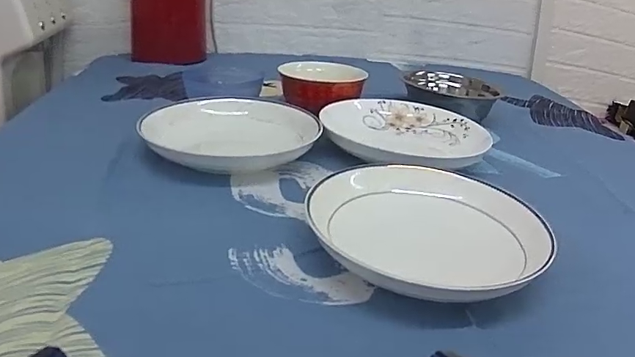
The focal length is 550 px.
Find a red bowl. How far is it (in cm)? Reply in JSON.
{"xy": [322, 85], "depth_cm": 60.6}
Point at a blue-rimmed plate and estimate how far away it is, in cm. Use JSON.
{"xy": [431, 229], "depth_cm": 39.8}
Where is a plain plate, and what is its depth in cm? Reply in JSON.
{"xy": [229, 134], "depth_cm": 56.5}
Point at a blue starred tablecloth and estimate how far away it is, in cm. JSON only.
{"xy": [178, 262], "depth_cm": 36.5}
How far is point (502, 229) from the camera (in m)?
0.39
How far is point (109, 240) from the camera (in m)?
0.39
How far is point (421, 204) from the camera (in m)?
0.43
